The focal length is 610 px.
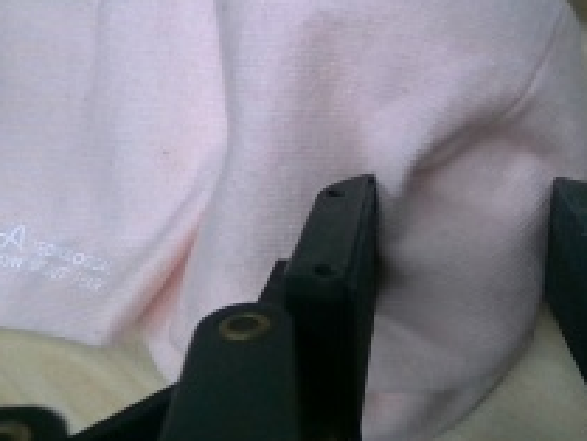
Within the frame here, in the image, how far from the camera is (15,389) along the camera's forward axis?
16.7cm

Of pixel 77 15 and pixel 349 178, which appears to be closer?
pixel 349 178

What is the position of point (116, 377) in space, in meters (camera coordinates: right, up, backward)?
(-0.038, -0.035, -0.149)

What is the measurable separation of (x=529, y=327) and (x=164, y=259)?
0.229ft

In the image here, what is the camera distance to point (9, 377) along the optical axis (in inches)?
6.59

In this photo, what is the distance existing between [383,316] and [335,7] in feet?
0.161

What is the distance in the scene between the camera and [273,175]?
101 millimetres

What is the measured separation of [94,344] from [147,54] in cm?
6.5

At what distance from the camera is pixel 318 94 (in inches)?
3.82

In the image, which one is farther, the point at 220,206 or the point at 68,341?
the point at 68,341

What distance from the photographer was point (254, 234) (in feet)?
0.341

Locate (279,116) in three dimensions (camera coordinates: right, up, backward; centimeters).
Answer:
(-0.2, 1.7, -9.9)

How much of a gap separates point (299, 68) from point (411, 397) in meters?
0.056

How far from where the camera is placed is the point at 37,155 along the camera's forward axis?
144 millimetres

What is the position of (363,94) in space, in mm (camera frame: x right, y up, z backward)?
(11, 20, -96)

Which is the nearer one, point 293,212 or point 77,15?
point 293,212

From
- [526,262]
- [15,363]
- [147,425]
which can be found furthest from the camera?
[15,363]

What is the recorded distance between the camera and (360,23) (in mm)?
94

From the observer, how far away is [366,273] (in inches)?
3.19

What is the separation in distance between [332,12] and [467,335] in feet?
0.180

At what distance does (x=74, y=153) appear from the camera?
13.9cm

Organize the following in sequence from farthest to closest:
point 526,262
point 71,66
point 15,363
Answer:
point 15,363, point 71,66, point 526,262
